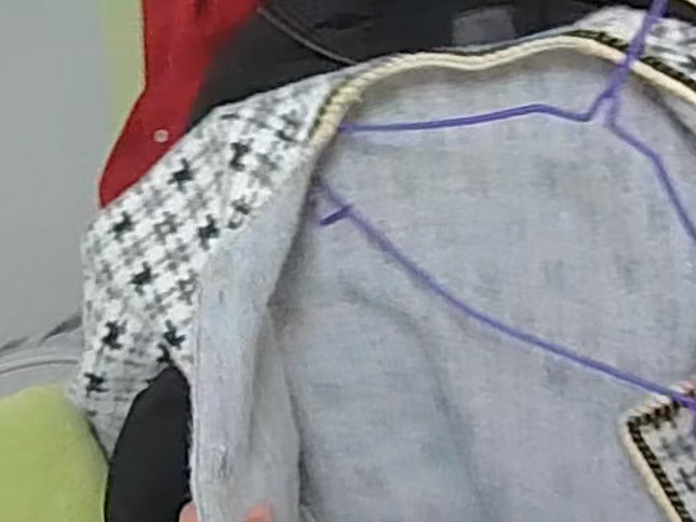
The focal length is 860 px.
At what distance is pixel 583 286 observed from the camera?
66.0 cm

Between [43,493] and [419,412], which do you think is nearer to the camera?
[419,412]

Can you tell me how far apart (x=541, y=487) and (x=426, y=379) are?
0.12 m

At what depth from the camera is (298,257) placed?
659 mm

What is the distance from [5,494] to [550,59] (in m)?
0.58

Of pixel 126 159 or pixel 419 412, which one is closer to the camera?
pixel 419 412

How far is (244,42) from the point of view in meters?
0.69

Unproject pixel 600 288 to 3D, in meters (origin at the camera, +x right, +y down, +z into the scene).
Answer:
(0.195, 0.020, 0.660)

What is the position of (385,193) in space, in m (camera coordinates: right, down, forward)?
(0.029, -0.052, 0.656)

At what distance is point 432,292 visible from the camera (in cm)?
63.7

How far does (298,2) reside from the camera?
2.232 feet

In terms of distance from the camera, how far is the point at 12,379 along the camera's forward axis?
839 millimetres

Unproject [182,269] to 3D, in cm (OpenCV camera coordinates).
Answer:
(-12.9, 0.6, 67.0)

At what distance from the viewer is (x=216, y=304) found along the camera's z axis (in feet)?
1.87

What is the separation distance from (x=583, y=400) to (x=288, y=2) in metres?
0.39

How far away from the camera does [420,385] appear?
668 mm

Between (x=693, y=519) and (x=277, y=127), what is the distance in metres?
0.43

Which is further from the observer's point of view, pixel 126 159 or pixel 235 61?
pixel 126 159

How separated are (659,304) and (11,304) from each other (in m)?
2.08

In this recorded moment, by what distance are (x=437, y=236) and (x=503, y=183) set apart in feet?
0.22

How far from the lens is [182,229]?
0.68 m
